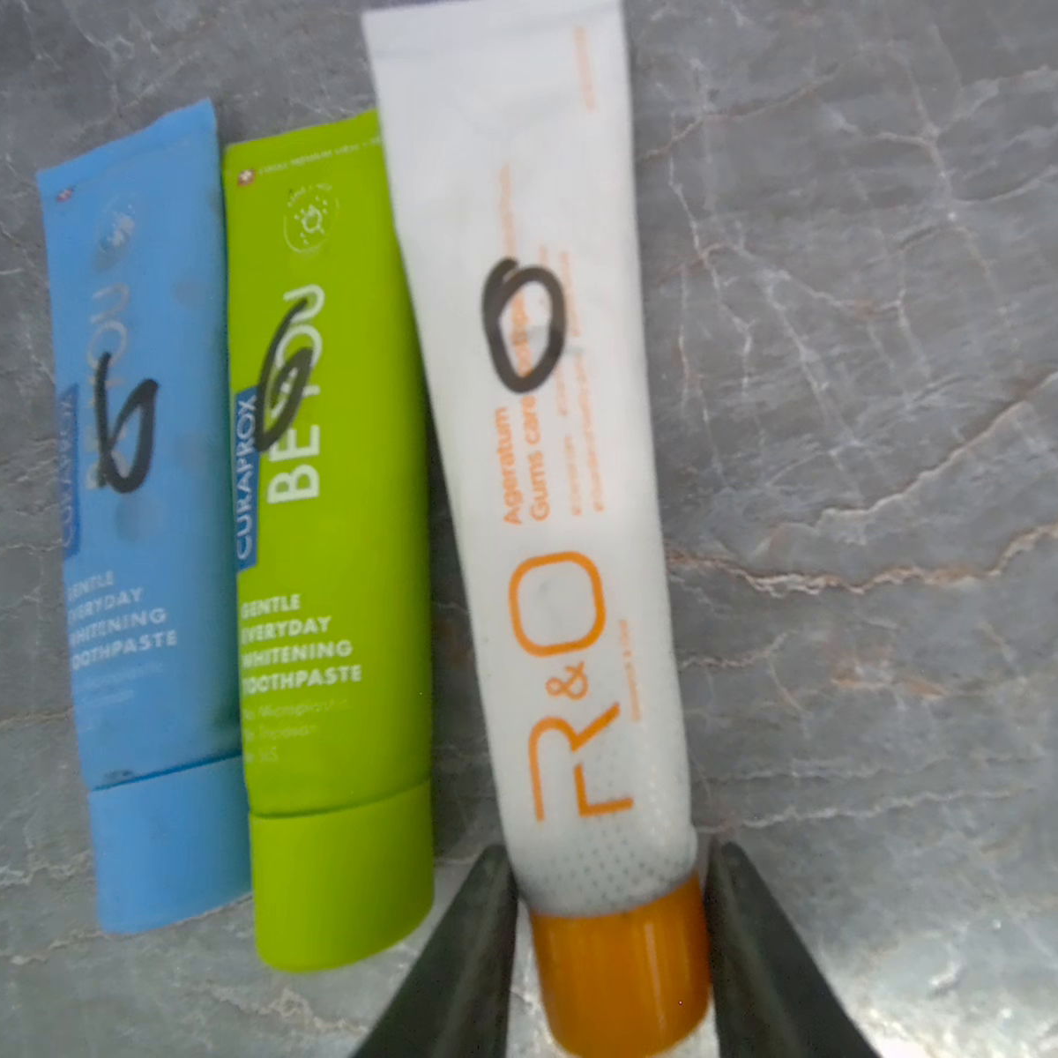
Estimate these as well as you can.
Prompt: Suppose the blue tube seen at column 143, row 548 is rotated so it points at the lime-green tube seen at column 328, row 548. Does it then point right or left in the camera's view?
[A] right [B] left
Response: [A] right

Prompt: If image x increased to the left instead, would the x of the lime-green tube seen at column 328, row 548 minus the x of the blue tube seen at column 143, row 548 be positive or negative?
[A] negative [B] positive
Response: [A] negative

